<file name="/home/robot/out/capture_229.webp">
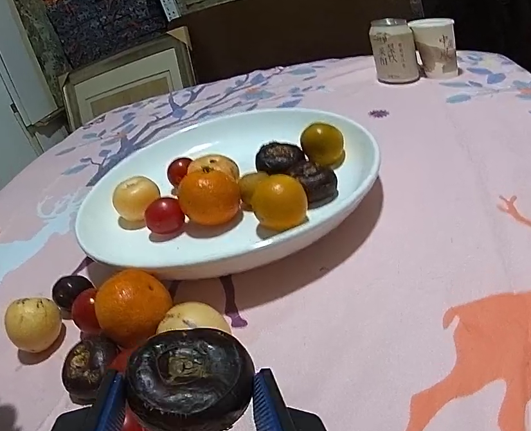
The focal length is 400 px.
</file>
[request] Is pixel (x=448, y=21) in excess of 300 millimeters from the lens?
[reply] Yes
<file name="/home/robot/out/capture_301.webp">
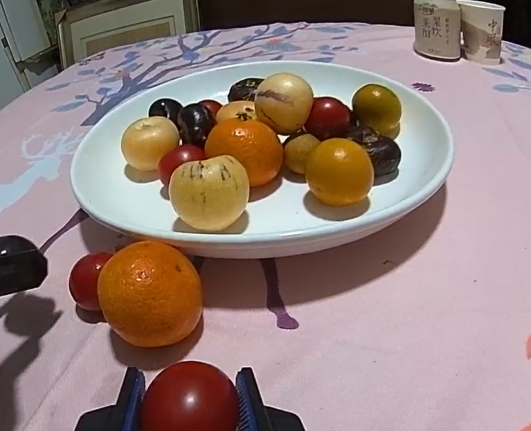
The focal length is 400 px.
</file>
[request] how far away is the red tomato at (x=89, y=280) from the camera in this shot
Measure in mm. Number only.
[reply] 171
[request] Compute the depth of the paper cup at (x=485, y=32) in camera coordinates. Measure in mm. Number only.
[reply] 432
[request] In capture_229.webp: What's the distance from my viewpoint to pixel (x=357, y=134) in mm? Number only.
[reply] 333
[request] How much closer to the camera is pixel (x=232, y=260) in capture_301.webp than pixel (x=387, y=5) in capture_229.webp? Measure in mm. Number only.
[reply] 982
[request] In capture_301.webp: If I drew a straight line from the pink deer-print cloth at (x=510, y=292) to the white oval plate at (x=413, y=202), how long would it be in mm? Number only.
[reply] 71
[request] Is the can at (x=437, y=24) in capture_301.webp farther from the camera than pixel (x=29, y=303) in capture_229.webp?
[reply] Yes
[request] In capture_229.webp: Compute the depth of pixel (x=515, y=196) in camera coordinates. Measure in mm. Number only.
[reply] 263
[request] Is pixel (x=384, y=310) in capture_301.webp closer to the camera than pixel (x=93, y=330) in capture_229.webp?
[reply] Yes
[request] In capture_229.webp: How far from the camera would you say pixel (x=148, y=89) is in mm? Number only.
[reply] 1487
